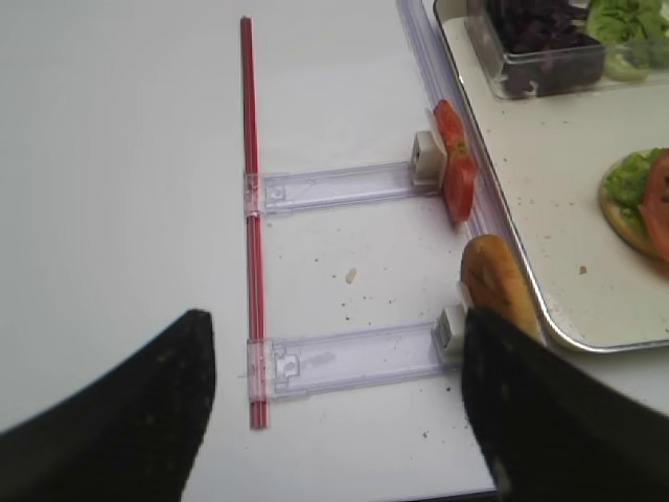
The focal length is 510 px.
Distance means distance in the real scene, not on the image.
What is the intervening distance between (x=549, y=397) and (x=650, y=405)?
0.957ft

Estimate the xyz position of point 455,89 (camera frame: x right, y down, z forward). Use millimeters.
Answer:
(107, -123, 460)

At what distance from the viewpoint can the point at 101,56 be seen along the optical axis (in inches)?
19.84

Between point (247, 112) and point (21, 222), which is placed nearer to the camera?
point (21, 222)

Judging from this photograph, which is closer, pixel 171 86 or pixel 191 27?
pixel 171 86

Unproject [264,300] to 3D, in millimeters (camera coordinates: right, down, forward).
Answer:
(-49, 52, 357)

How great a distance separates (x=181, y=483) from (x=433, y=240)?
301 millimetres

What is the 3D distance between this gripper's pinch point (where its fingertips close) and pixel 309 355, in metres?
0.222

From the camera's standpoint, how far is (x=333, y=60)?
49.1 centimetres

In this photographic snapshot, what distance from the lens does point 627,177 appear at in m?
0.367

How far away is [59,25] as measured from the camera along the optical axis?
533 mm

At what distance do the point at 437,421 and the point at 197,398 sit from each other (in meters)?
0.238

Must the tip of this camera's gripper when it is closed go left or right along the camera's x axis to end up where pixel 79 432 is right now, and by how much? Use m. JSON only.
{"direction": "left", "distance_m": 0.035}

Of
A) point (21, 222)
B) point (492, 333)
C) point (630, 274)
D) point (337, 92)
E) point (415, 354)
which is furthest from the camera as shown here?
point (337, 92)

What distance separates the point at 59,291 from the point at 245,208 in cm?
14.3

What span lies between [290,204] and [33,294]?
7.59 inches

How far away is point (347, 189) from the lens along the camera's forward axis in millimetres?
407

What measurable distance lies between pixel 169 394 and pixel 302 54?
44.9 centimetres

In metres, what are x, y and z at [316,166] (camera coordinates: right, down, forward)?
(-0.016, -0.049, 0.421)

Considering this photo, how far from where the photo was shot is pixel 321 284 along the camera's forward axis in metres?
0.362

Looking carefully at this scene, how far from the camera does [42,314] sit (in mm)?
357

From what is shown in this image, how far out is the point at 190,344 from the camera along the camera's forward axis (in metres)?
0.101

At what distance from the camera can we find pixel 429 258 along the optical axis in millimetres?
371

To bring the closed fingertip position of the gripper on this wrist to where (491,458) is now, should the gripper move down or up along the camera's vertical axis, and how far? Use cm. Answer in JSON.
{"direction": "down", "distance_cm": 1.8}

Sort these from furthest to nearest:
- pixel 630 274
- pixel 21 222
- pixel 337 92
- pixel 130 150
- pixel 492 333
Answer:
pixel 337 92 > pixel 130 150 > pixel 21 222 > pixel 630 274 > pixel 492 333

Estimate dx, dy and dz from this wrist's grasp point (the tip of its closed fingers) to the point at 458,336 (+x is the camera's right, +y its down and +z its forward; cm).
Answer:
(6.9, 3.5, 17.3)

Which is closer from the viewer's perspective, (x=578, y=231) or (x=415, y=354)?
(x=415, y=354)
